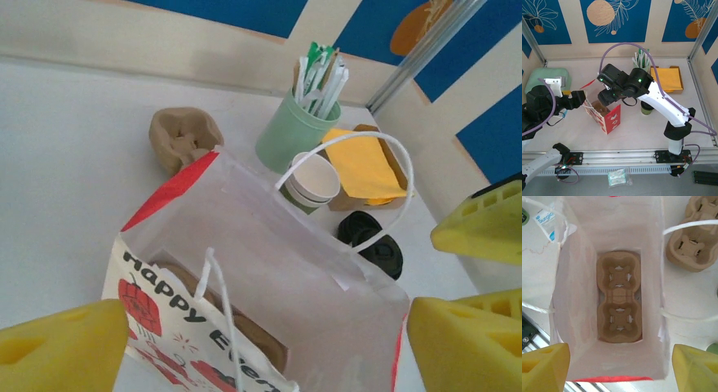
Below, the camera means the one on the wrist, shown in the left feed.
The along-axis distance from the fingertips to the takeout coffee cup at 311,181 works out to 15 inches.
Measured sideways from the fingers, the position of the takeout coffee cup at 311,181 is 3 inches right.
